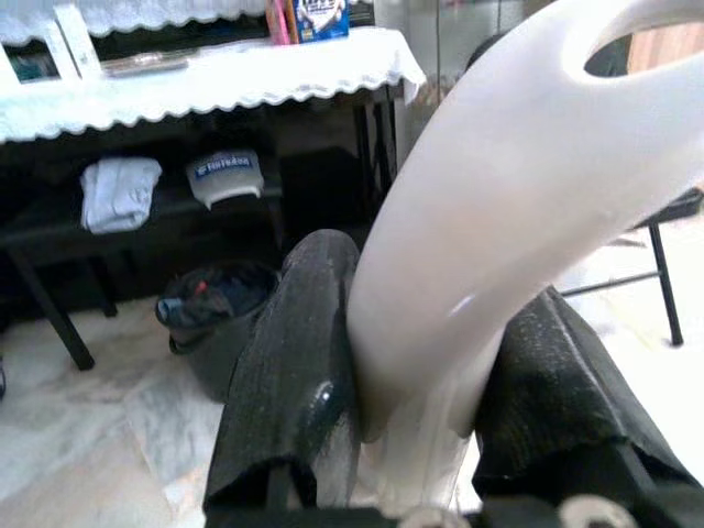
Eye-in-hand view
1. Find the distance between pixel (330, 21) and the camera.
The distance between the camera and pixel (330, 21) comes out to 1.06 m.
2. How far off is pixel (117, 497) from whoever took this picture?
In this image, the depth of pixel (117, 497) is roughly 0.90 m.
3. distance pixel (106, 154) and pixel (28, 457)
Pixel (28, 457) lies at a distance from pixel (106, 154) of about 0.72 m.
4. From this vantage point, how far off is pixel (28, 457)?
Pixel (28, 457) sits 1.01 m from the camera.
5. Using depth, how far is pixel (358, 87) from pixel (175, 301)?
The vector from pixel (358, 87) to pixel (175, 301) has a length of 0.66 m.
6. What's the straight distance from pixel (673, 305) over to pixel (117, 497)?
A straight line from pixel (673, 305) to pixel (117, 497) would be 1.32 m long.
